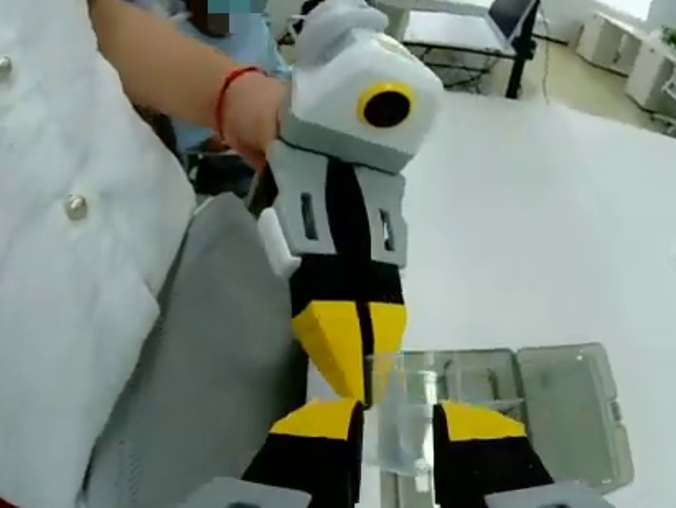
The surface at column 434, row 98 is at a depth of 5.9 inches.
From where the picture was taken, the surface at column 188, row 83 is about 9.7 inches away.
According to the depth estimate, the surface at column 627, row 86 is 95.8 inches from the camera.
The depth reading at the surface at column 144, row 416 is 7.7 inches.
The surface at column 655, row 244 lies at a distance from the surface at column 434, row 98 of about 21.0 inches.
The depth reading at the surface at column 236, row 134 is 8.7 inches.
